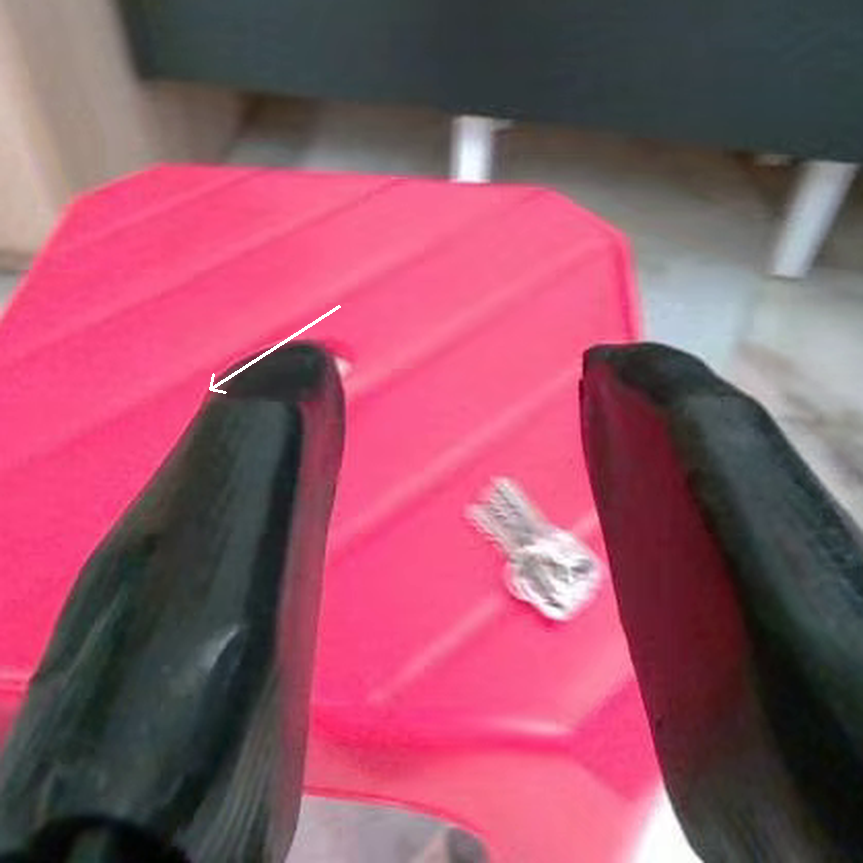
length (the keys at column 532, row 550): 42 millimeters
